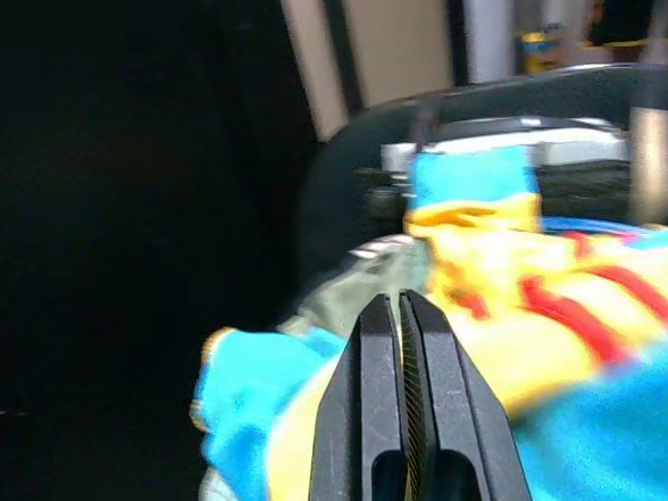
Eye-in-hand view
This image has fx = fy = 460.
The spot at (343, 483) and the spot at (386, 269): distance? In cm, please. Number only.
22.9
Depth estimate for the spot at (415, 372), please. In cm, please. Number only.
8.2
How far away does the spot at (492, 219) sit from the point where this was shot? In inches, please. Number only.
12.4
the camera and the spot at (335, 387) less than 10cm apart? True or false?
true
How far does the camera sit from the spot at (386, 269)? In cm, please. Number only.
29.0
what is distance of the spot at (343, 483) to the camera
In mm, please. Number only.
64
